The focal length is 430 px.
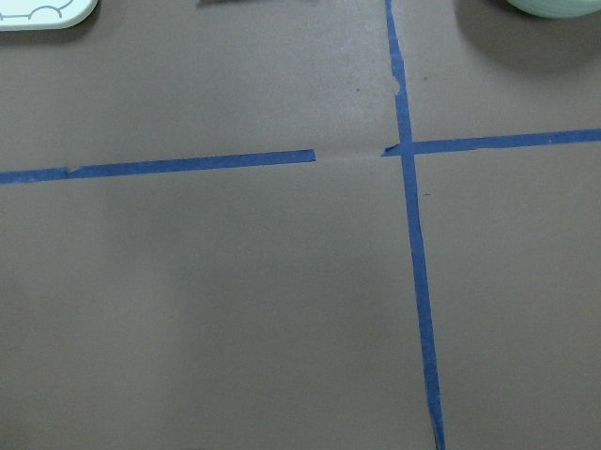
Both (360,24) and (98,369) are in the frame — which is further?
(360,24)

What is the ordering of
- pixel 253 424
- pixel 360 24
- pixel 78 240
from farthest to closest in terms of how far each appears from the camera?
pixel 360 24, pixel 78 240, pixel 253 424

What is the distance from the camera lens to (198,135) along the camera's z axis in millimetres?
344

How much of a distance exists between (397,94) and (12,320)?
0.342 meters

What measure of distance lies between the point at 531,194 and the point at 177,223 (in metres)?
0.273

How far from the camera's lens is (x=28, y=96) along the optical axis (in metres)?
0.351

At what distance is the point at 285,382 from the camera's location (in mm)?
313

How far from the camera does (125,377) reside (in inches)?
12.42

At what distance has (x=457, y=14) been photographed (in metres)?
0.358

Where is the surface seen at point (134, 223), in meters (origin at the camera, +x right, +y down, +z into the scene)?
(-0.128, 0.000, 0.333)

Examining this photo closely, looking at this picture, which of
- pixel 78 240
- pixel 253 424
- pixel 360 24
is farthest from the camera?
pixel 360 24

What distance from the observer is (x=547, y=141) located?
13.37 inches

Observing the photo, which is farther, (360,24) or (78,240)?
(360,24)

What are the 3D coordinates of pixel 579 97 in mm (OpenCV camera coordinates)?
(222, -100, 345)

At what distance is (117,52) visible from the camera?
1.169 ft

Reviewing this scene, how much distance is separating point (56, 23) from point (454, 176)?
1.126 feet

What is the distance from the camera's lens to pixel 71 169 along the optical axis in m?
0.341

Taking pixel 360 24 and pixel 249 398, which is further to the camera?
pixel 360 24

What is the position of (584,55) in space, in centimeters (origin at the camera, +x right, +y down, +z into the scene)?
(23.0, -13.7, 35.1)

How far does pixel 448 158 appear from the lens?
338 millimetres

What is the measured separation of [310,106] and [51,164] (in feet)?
0.688

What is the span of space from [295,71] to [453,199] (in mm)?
161

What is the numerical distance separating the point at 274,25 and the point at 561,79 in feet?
0.773
